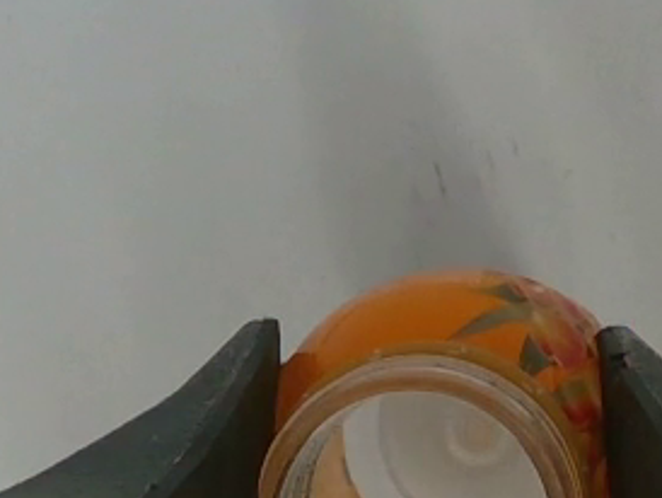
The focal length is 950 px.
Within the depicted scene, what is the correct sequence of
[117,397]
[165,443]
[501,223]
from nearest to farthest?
[165,443]
[501,223]
[117,397]

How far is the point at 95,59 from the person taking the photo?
0.927ft

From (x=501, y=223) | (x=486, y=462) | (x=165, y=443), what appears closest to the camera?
(x=165, y=443)

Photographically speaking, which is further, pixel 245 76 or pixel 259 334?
pixel 245 76

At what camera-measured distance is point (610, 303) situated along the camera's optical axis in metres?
0.23

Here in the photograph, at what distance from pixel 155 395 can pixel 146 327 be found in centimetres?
1.9

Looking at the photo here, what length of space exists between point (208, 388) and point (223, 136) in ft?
0.53

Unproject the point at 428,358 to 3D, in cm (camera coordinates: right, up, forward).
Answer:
(1.3, -1.5, 12.5)

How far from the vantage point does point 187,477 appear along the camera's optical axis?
0.298 feet

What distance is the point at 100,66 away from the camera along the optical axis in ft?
0.93

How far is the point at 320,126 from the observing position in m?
0.26

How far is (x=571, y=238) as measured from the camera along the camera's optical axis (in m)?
0.24

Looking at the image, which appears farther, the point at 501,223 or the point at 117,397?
the point at 117,397

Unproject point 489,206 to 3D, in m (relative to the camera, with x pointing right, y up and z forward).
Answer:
(0.042, 0.011, 0.247)

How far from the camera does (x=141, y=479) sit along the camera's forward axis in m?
0.09

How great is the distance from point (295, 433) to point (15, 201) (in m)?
0.18

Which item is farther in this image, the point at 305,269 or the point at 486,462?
the point at 305,269

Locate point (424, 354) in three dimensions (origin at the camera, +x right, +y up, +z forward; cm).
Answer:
(1.3, -1.4, 12.5)

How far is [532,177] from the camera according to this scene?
24.4cm

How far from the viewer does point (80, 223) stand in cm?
27.8

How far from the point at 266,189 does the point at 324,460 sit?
0.457 ft

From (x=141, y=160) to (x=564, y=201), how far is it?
0.12 m

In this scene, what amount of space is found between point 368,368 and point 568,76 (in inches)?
5.75
